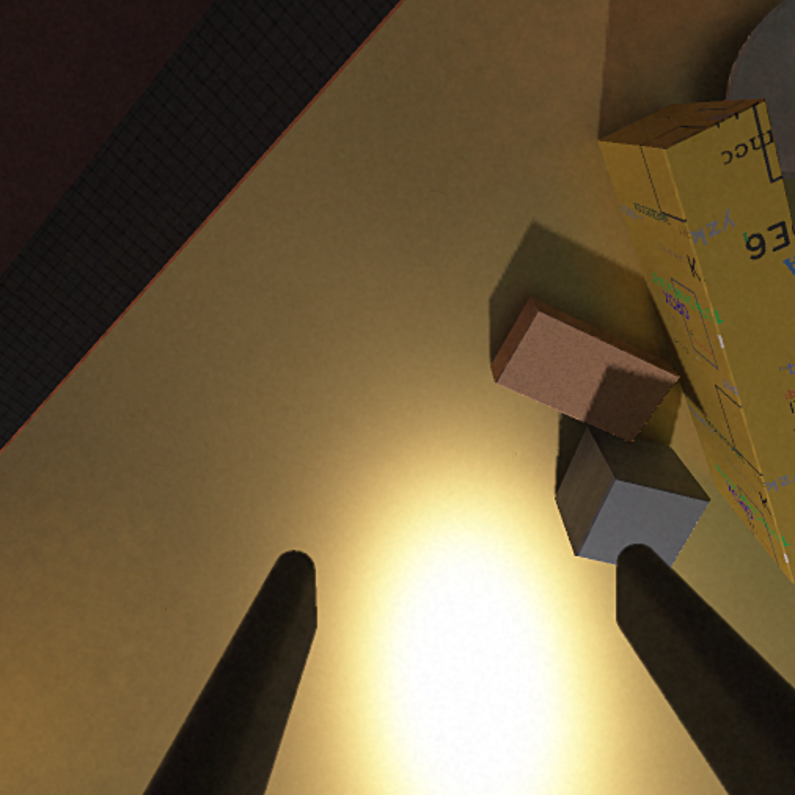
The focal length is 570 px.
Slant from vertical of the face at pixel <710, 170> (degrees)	90
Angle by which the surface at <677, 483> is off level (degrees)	90
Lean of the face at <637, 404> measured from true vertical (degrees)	90
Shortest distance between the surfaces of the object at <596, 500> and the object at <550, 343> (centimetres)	0.7
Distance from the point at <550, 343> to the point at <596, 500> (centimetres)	9.6
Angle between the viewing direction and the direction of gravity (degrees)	27
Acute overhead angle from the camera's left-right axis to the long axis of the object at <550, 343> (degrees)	24
